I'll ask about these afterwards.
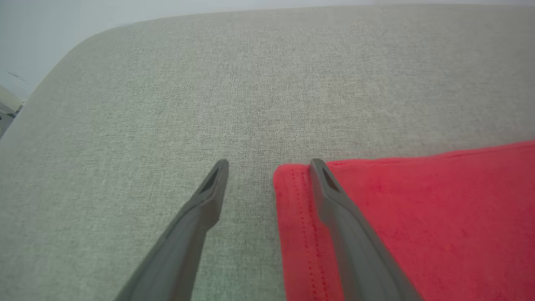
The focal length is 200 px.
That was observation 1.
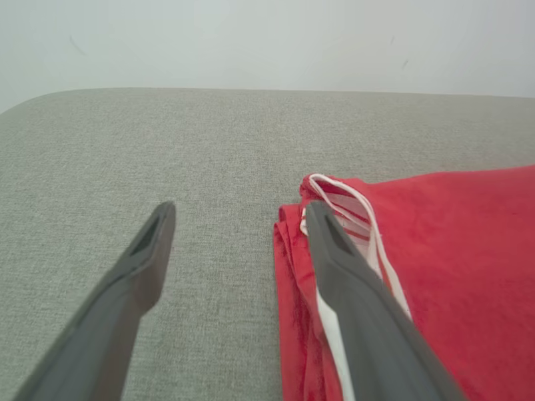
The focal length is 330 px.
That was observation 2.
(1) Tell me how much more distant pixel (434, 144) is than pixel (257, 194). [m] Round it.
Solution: 0.07 m
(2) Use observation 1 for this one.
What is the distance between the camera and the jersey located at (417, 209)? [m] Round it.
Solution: 0.10 m
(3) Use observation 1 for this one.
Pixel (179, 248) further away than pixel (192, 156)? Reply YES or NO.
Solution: NO
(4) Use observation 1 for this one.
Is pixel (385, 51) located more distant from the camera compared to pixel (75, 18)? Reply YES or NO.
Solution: NO
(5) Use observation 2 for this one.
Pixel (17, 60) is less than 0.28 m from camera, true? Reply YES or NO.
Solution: NO
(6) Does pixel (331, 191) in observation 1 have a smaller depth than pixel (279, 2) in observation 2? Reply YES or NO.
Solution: YES
